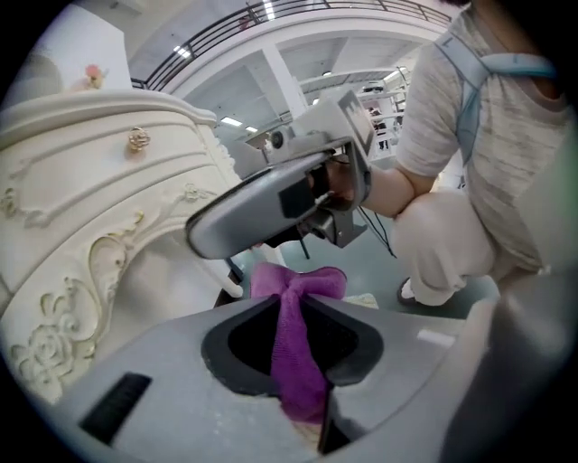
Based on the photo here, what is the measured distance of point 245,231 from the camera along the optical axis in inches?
2.63

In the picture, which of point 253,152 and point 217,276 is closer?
point 217,276

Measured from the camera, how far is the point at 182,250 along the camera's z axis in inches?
20.63

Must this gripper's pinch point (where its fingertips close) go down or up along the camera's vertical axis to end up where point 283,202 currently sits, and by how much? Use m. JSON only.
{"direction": "up", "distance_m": 0.067}

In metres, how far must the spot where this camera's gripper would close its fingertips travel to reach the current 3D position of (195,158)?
0.264

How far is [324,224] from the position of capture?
0.419 feet

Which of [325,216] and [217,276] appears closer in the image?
[325,216]

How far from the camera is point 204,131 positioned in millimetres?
256

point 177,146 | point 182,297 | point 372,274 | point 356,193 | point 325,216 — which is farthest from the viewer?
point 372,274

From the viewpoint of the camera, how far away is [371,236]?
0.743 meters

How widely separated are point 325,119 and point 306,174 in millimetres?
58

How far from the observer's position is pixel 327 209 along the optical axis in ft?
0.414

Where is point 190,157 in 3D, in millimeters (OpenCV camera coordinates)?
(-168, -120, 190)

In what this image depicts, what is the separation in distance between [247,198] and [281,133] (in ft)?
0.316

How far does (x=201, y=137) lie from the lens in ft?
0.764

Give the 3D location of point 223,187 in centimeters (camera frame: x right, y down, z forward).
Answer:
(-13.5, -8.4, 26.6)

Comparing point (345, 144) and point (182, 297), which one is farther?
point (182, 297)

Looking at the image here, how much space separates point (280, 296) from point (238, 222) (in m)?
0.074

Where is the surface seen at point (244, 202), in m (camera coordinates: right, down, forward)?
(-0.021, -0.012, 0.064)

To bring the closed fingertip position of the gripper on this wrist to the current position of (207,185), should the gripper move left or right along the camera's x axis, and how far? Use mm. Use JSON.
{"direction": "left", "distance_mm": 150}

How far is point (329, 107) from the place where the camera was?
0.257ft

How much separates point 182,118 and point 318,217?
0.990ft

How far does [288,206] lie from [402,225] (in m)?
0.257

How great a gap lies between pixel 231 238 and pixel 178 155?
8.46 inches

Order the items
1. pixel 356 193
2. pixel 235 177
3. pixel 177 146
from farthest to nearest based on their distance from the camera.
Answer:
pixel 235 177 > pixel 177 146 > pixel 356 193

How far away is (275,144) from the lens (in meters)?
0.127

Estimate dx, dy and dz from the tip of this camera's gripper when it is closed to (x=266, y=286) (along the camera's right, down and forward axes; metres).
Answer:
(-0.027, 0.000, 0.007)
